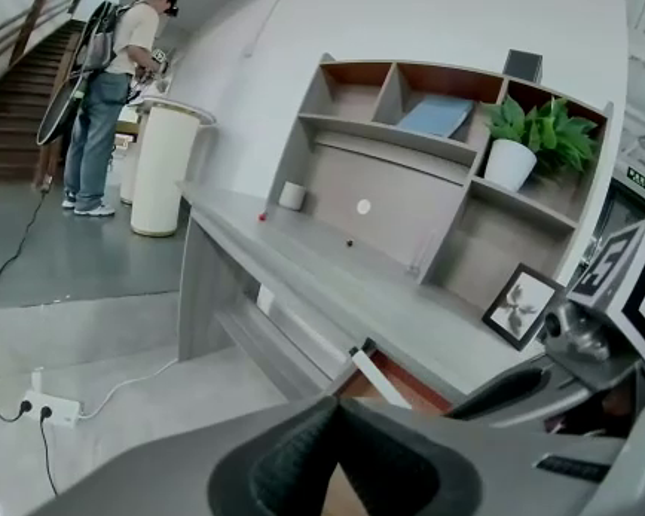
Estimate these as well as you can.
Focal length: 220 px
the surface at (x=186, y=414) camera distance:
617 mm
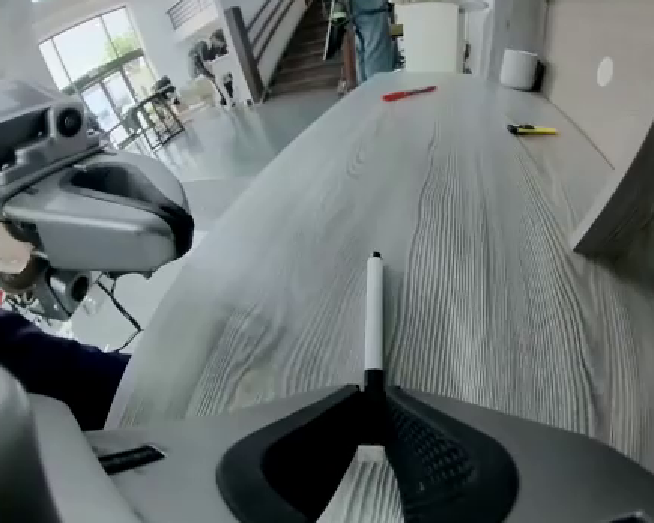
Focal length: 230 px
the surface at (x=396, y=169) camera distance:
213 mm
